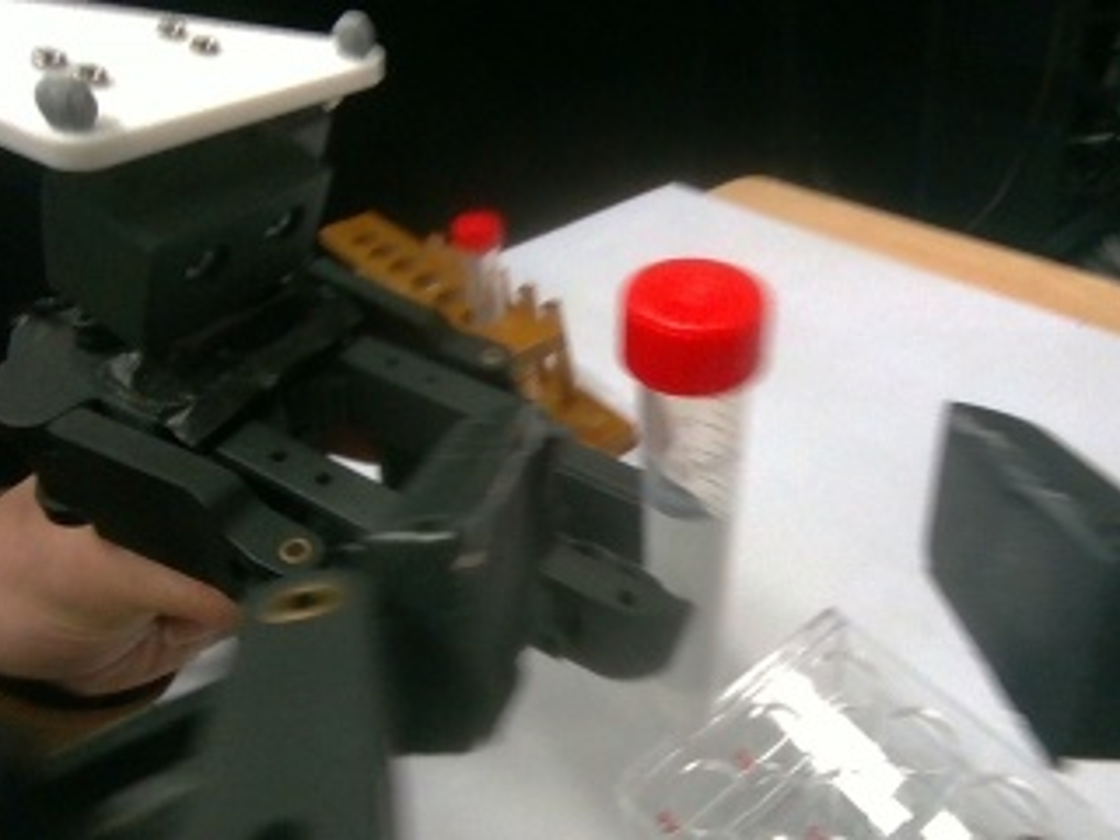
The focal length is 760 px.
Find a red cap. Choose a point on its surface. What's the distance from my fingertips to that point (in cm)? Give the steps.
Where the fingertips would meet: at (724, 463), depth ≈ 11.2 cm
Red cap: at (694, 299), depth ≈ 10.4 cm
Ahead = object depth - fingertip depth = 10.4 - 11.2 = -0.8 cm
Right of the fingertips ≈ -0.5 cm
Down from the fingertips ≈ -2.3 cm
Straight-line distance = √(ahead² + right² + down²) = √((-0.8)² + (-0.5)² + (-2.3)²) = 2.5 cm
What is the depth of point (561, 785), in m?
0.261
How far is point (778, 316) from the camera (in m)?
0.500
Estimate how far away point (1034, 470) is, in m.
0.081
